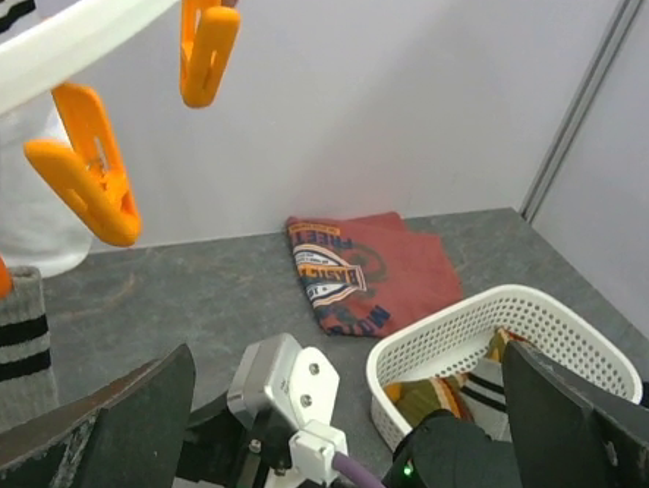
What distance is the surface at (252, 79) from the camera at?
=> ~0.787 meters.
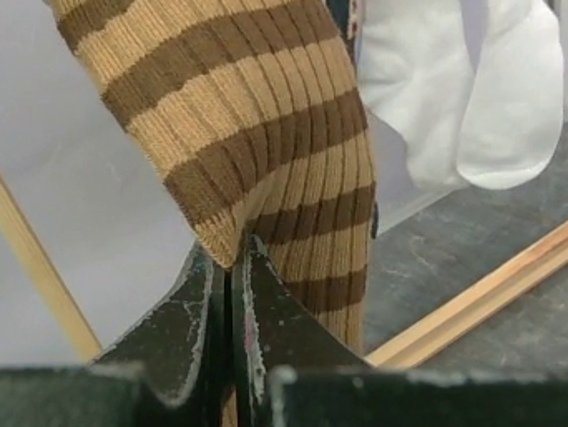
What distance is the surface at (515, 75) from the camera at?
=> ~0.470 meters.
